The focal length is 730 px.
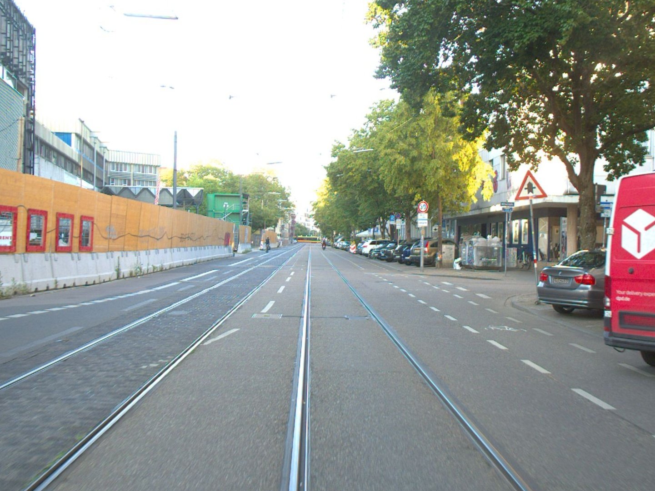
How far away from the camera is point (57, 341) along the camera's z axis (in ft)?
33.5

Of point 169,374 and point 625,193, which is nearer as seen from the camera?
point 169,374

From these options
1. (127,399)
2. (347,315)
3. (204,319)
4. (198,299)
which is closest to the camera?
(127,399)

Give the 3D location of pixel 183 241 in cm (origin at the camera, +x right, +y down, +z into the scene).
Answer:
(-832, -23, 4245)

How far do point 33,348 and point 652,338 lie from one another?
25.7ft

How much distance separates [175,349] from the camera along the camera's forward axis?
9.77 m

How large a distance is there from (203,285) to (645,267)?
49.9 ft

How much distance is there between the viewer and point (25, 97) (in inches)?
2633

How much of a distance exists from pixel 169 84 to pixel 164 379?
15093 millimetres

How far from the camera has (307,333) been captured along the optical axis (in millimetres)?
11741

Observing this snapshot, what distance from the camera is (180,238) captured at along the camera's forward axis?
136ft

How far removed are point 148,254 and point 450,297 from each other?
1765cm

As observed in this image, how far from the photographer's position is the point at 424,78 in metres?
20.8

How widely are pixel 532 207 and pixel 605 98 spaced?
1836 centimetres

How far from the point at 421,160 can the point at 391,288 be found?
17889mm

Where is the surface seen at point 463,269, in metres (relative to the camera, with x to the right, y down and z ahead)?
(6.65, 1.09, 35.88)

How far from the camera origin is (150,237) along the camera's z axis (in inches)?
1318

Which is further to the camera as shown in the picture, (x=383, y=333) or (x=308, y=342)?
(x=383, y=333)

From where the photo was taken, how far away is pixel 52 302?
53.2ft

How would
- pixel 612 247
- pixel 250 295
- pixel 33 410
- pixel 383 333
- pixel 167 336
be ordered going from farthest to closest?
pixel 250 295 → pixel 383 333 → pixel 167 336 → pixel 612 247 → pixel 33 410

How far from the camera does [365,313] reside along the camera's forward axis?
588 inches

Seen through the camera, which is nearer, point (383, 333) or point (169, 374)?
point (169, 374)

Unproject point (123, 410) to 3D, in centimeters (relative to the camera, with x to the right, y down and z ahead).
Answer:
(-175, 135, 630)
